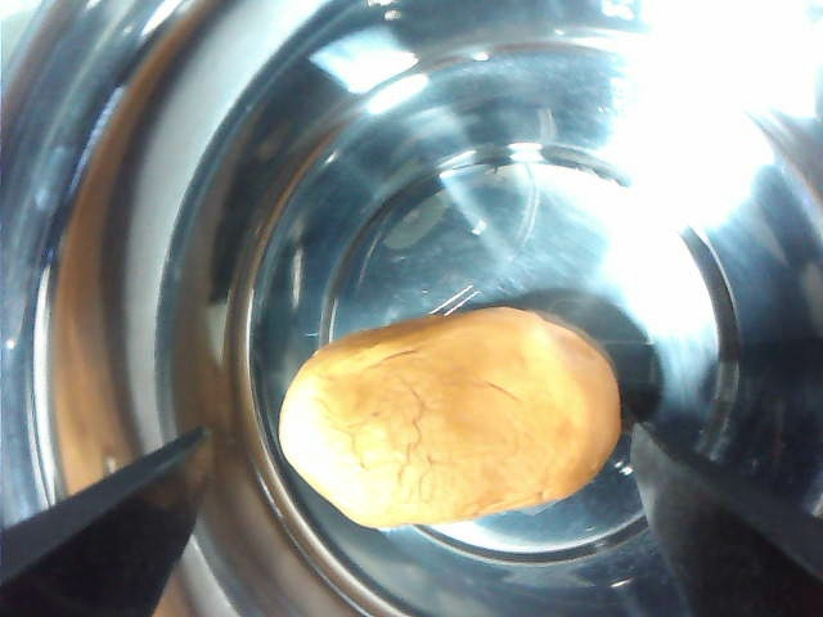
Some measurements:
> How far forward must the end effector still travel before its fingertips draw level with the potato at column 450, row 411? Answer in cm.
0.8 cm
